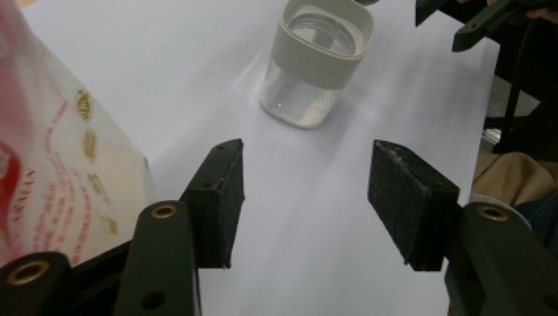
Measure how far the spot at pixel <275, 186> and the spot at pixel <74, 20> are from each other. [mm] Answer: ~276 mm
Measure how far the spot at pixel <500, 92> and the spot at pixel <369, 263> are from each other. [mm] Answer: ~1532 mm
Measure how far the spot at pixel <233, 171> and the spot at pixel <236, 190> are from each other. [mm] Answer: ~7 mm
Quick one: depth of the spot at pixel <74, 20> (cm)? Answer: ~30.0 cm
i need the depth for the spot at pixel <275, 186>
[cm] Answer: ~26.4 cm
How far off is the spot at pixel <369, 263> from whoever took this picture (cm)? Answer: ~25.1 cm
